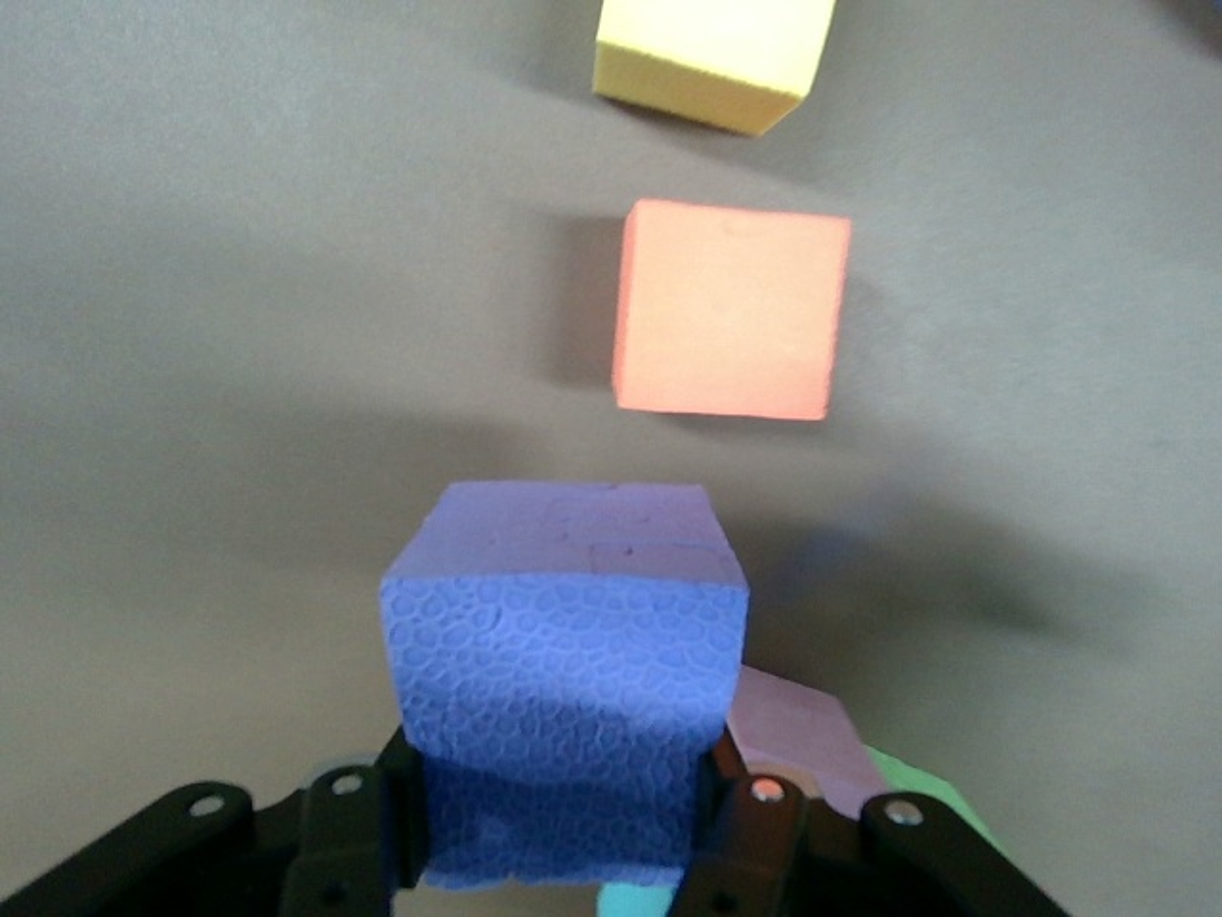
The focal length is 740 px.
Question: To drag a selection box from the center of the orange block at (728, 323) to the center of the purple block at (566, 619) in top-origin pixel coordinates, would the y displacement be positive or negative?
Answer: positive

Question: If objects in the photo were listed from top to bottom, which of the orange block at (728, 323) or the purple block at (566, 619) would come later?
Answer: the purple block

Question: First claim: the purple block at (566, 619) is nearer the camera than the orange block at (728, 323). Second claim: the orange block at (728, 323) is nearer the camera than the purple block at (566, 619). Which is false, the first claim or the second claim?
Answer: the second claim

